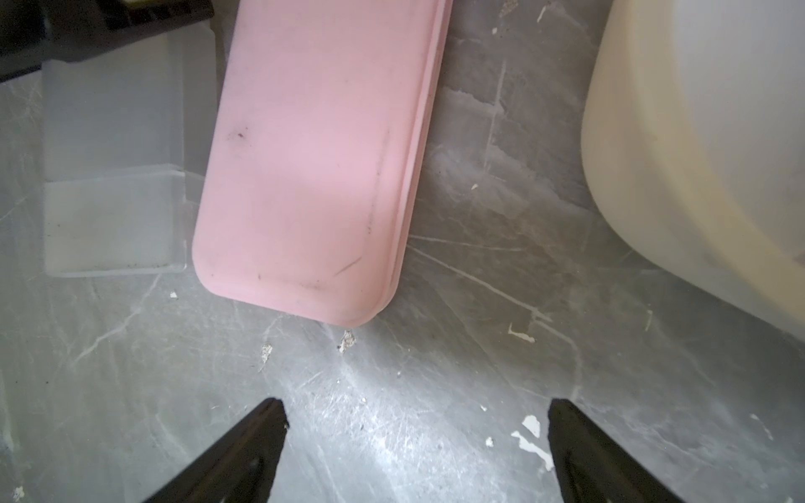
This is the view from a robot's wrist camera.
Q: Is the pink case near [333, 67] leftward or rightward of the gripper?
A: Left
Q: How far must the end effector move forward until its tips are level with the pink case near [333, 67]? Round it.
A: 3 inches
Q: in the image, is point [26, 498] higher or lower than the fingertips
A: Lower
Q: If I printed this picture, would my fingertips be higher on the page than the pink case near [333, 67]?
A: No
